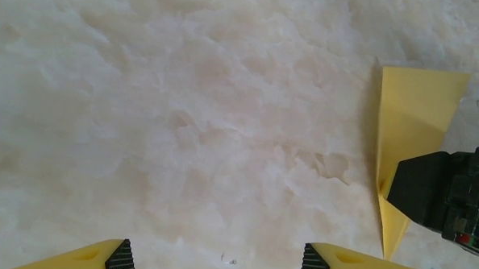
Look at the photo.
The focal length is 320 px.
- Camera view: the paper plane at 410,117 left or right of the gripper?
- The answer is right.
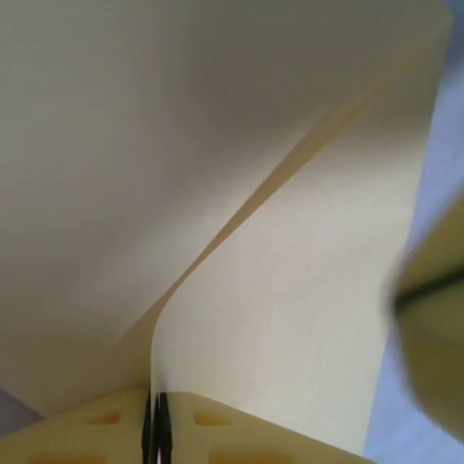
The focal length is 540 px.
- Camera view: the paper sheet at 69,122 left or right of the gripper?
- The answer is left.
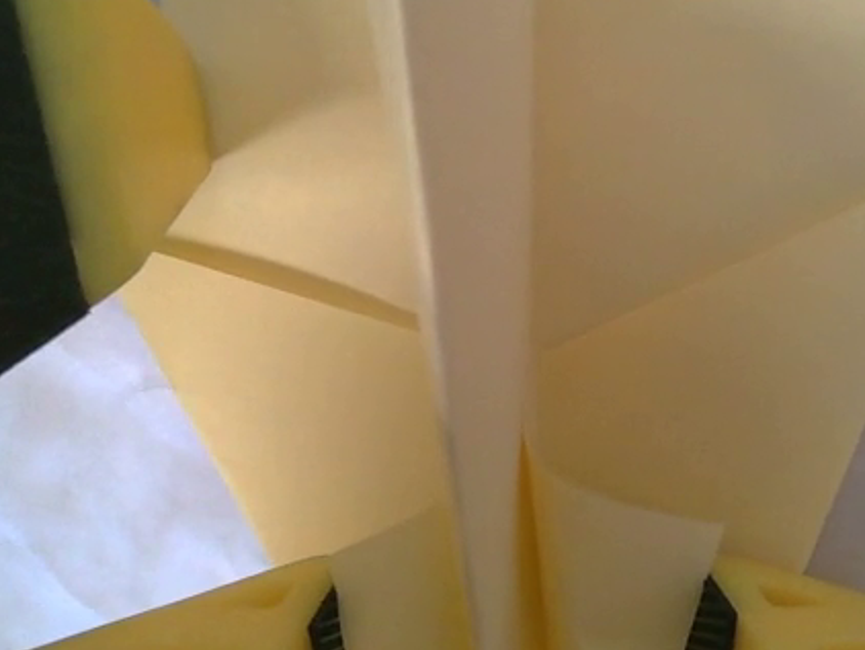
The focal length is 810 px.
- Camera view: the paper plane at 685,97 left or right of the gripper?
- The answer is right.
